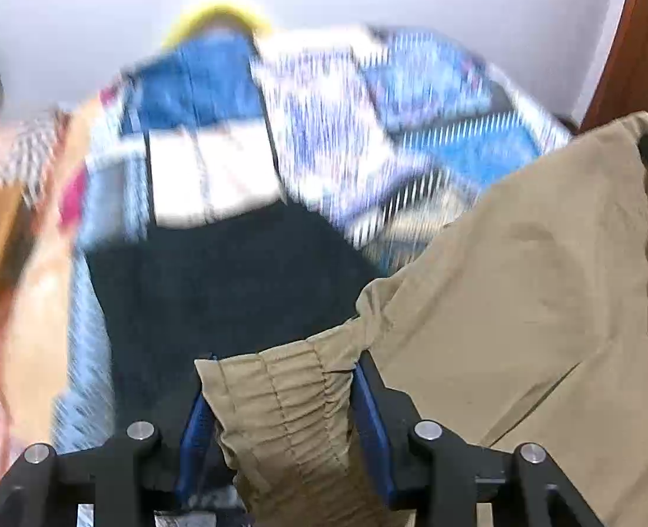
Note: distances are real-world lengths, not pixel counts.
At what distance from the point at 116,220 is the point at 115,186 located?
0.051 m

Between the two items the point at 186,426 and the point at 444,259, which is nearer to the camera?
the point at 186,426

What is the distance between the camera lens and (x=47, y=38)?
0.803 m

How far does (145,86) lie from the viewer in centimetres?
45.0

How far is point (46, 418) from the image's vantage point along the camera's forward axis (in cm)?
20.0

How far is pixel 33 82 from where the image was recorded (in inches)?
35.39

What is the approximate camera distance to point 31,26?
73.4 cm

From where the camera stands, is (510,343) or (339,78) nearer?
(510,343)

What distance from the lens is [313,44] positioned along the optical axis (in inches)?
20.44

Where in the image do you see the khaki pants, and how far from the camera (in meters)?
(537,304), 0.140 meters

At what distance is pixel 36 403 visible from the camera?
20.7 cm

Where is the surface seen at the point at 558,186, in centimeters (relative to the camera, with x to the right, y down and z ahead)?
(13.5, -4.3, 17.1)

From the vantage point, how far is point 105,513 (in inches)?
1.73

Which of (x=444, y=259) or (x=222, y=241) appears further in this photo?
(x=222, y=241)

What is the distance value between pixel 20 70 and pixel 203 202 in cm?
124.5

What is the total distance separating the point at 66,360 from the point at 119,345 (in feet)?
0.174

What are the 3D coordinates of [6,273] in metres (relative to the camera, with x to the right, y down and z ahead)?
(-0.408, 0.011, 0.335)

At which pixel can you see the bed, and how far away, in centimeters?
(401, 115), 50.7 centimeters

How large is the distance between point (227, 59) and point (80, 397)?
0.485 meters
